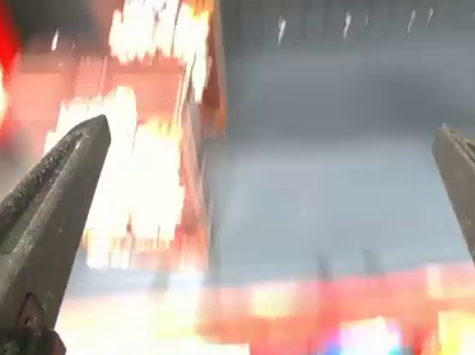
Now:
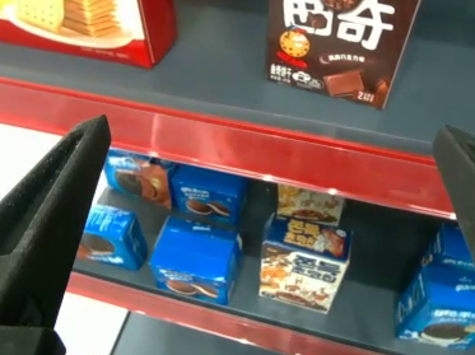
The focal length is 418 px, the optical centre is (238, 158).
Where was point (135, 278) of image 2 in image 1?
out of view
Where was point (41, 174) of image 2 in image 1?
on the gripper
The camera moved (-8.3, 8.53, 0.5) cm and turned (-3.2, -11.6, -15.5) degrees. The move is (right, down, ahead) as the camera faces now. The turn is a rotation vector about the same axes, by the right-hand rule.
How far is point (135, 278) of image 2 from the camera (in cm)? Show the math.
Match in image 1: out of view, so can't triangulate
Depth by eye ≈ 60.3 cm
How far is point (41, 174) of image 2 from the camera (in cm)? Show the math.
Match in image 1: it moves with the camera, so can't triangulate
Depth by eye ≈ 9.7 cm
